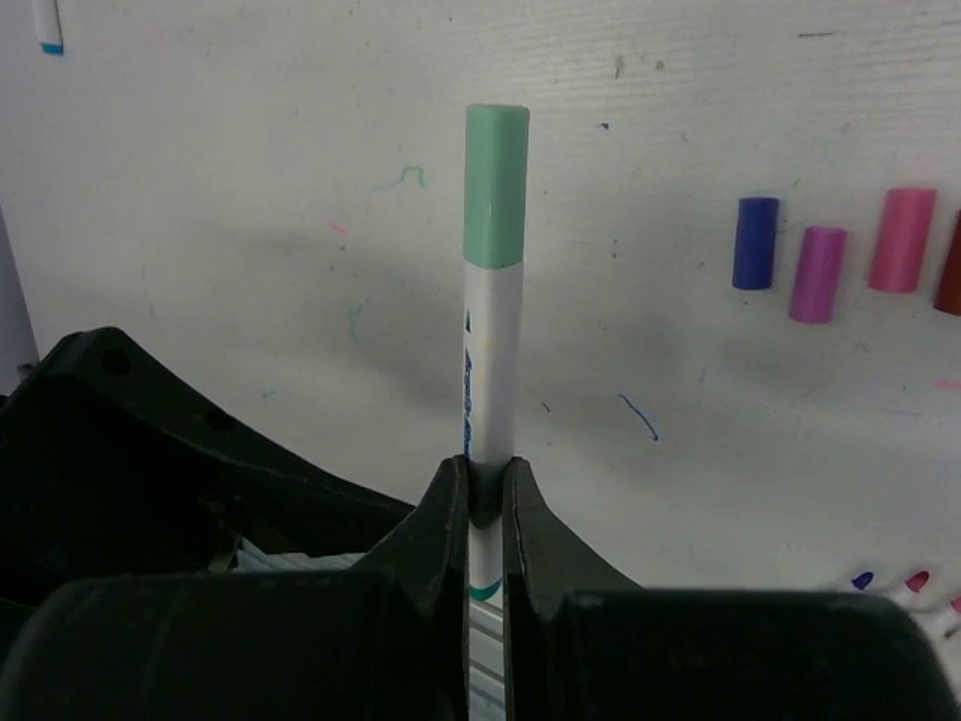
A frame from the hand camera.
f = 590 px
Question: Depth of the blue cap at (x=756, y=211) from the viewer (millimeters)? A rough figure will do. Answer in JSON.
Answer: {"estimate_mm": 193}

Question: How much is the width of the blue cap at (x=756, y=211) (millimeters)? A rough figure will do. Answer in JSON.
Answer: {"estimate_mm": 12}

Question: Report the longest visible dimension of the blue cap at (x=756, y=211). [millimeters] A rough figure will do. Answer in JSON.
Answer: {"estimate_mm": 30}

